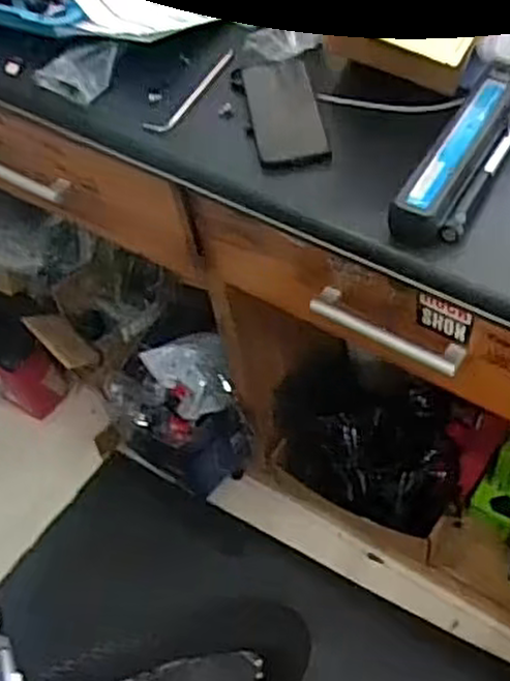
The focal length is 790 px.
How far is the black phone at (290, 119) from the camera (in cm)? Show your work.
Edges: (270, 62), (295, 165)
Real size across the view ≈ 12.1 cm
Size in pixels = √((295 − 270)² + (165 − 62)²) = 106 px
Depth = focal length × real size ÷ size in pixels = 790 × 12.1 ÷ 106 = 90.2 cm
